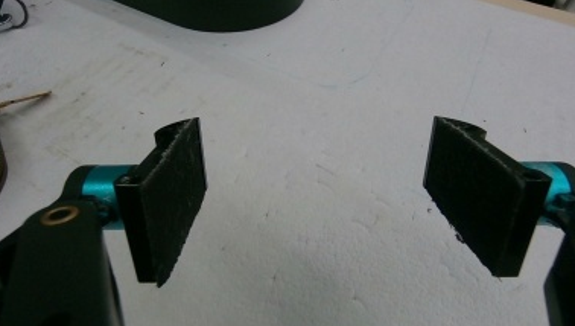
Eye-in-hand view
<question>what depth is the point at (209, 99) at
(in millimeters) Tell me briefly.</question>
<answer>In this image, the depth of the point at (209, 99) is roughly 226 mm.</answer>
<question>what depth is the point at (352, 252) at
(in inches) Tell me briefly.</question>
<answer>The camera sees the point at (352, 252) at a depth of 6.4 in.</answer>
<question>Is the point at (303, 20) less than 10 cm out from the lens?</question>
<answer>No.</answer>
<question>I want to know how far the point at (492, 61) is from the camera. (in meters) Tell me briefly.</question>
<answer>Along the camera's viewing axis, the point at (492, 61) is 0.259 m out.</answer>
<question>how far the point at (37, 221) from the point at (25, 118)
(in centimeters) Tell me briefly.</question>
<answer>Measured in 3D, the distance from the point at (37, 221) to the point at (25, 118) is 19.4 cm.</answer>
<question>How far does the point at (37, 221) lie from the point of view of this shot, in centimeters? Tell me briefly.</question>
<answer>The distance from the camera to the point at (37, 221) is 6.6 cm.</answer>
